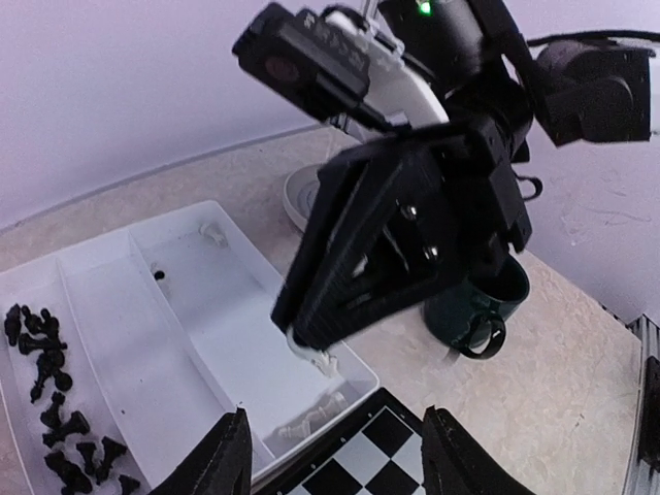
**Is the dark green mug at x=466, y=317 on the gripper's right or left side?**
right

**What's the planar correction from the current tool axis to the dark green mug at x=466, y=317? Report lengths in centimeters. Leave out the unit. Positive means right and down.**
[+12.9, +11.5]

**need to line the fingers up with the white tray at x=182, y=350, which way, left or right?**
left

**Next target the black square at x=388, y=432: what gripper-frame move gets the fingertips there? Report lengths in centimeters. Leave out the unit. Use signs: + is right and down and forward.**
[+4.4, +15.5, +10.6]

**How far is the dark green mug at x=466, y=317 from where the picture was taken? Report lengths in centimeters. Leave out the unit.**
32.7

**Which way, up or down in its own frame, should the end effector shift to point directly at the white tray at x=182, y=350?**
down

